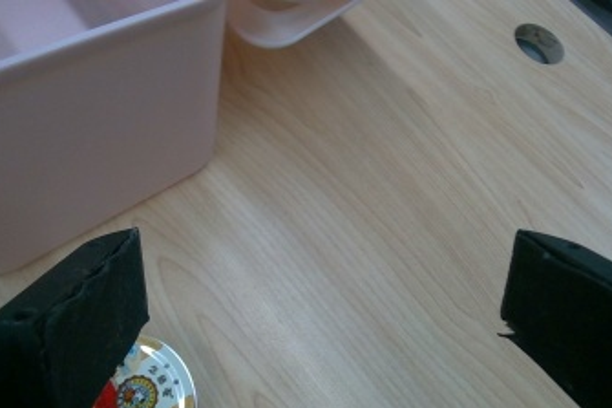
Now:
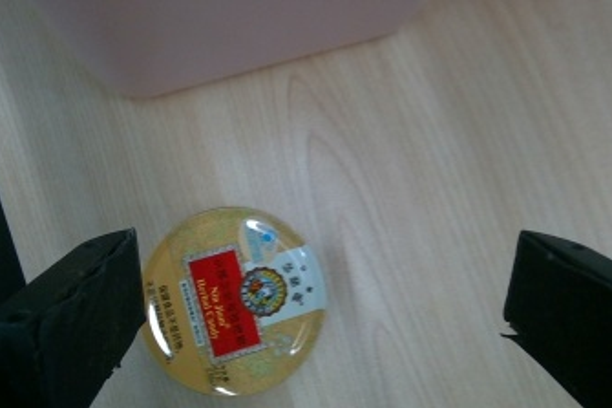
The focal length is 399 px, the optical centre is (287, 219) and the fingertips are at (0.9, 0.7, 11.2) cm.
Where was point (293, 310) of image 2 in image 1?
[166, 404]
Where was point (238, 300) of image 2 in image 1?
out of view
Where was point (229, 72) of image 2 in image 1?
[81, 229]
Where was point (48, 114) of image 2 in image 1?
out of view
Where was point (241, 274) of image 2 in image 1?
[114, 388]
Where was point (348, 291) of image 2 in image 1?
[221, 373]
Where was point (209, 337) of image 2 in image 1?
out of view
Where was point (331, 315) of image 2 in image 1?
[207, 397]
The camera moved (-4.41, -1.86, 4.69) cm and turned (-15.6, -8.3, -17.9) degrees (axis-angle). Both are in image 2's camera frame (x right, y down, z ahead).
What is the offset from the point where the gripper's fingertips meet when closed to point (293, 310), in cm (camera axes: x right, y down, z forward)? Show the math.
Same point in image 1: (166, 404)
Lens distortion: small
Without the rotation = (166, 404) rotated by (15.6, 8.3, 17.9) degrees = (203, 250)
Disparity in x = 203 - 293 = -90 px
Pixels from centre = 203 - 287 = -84 px
Depth = (focal length * move right - pixels from centre * move ahead) / disparity = (399 * (-4.41) - (-84) * 4.69) / (-90) = (-1759.59 - (-393.96)) / (-90) = -1365.63 / (-90) = 15.2 cm
Right of the camera = (x - centre x) * depth / focal length = (293 - 287) * 15.2 / 399 = 0.2 cm
Down from the camera = (y - centre y) * depth / focal length = (310 - 219) * 15.2 / 399 = 3.5 cm
From the fingertips = (right, down, depth) - fingertips = (0.2, 3.5, 15.2) - (0.9, 0.7, 11.2) = (-0.7, 2.8, 4.0) cm
Would the fingertips close on that exact spot? no
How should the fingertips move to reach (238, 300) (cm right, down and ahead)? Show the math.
Same point in image 1: out of view, so can't triangulate
Depth by eye ≈ 14.7 cm
Right of the camera = (x - centre x) * depth / focal length = (238 - 287) * 14.7 / 399 = -1.8 cm
Down from the camera = (y - centre y) * depth / focal length = (300 - 219) * 14.7 / 399 = 3.0 cm
From the fingertips = (right, down, depth) - fingertips = (-1.8, 3.0, 14.7) - (0.9, 0.7, 11.2) = (-2.7, 2.3, 3.5) cm
Would the fingertips close on that exact spot? no
